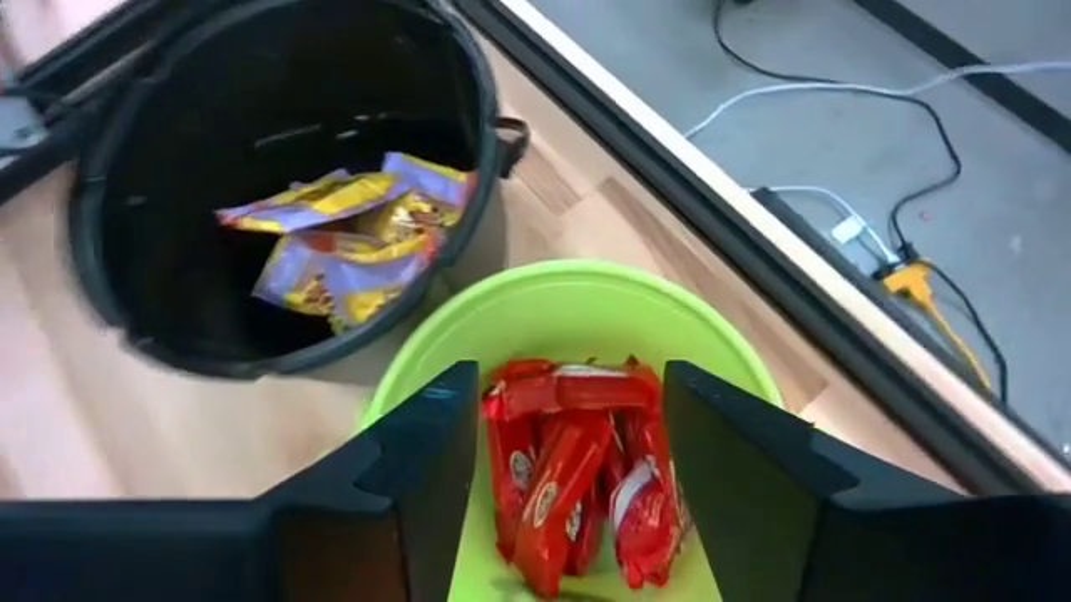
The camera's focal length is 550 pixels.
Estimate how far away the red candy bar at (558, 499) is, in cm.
25.7
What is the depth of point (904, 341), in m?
0.282
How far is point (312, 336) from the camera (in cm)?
30.9
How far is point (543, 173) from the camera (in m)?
0.345
